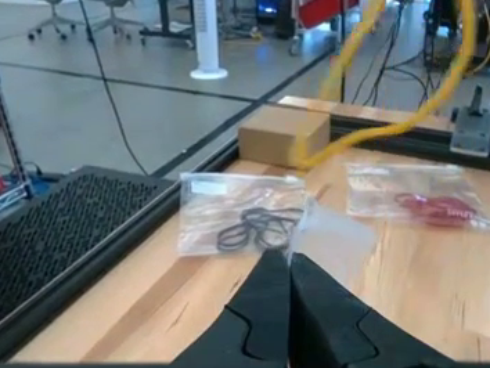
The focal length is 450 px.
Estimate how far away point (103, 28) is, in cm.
500.9
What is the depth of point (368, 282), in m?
0.432
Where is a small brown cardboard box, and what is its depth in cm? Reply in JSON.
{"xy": [276, 126], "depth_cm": 64.6}
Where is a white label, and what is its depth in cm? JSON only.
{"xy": [202, 187], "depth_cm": 56.2}
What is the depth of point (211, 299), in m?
0.419
